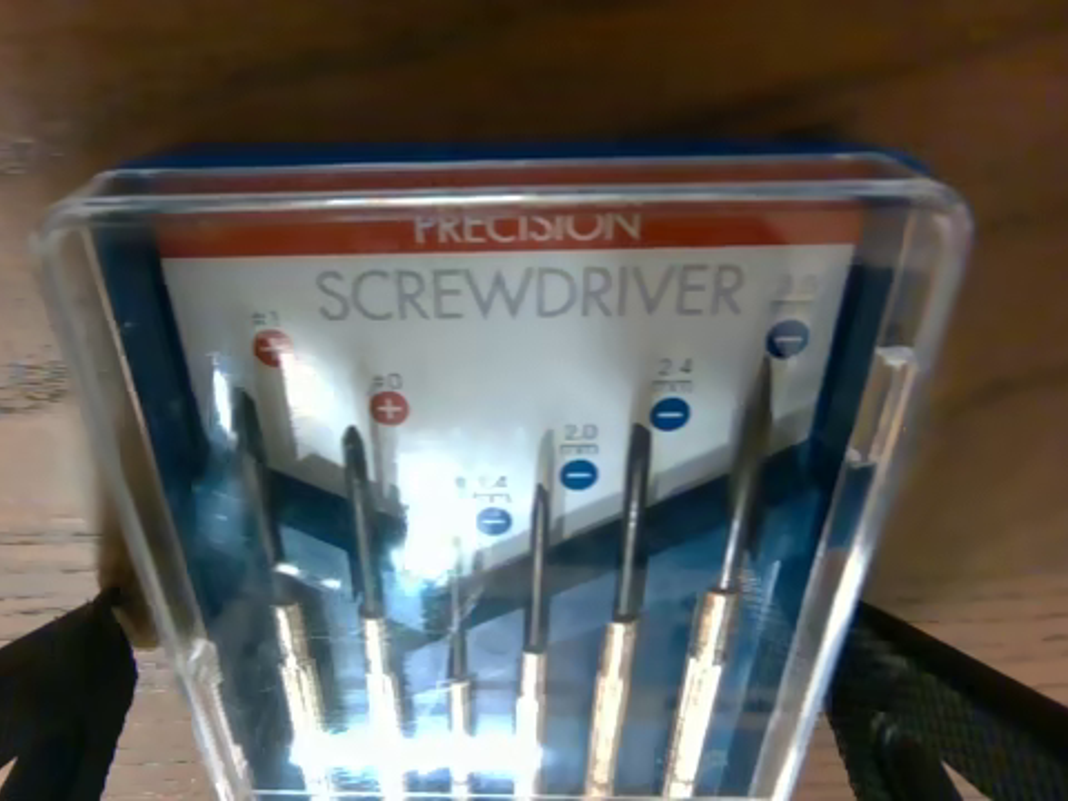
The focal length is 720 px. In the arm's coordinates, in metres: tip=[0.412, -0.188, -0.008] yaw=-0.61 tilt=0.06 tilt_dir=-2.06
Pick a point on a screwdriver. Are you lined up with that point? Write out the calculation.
Screwdriver: pixel (715, 610)
Going straight down, the gripper lands at: (468, 662)
Offset right in the image: about 0.029 m
Offset up in the image: about 0.013 m
Image right, in the arm's axes = (cos(yaw), sin(yaw)) = (cos(-0.61), sin(-0.61)) = (0.820, -0.573)
Image up, in the arm's axes = (-sin(yaw), cos(yaw)) = (0.573, 0.820)
Move = offset right * image right + offset up * image up = 0.029 * (0.820, -0.573) + 0.013 * (0.573, 0.820) = (0.031, -0.006) m
Goal = tip + move = (0.412, -0.188) + (0.031, -0.006) = (0.443, -0.194) m
Distance to move = sqrt(0.031^2 + (-0.006)^2) = 0.032 m
Lined up (within 0.02 m)? 0.032 >= 0.02, so no
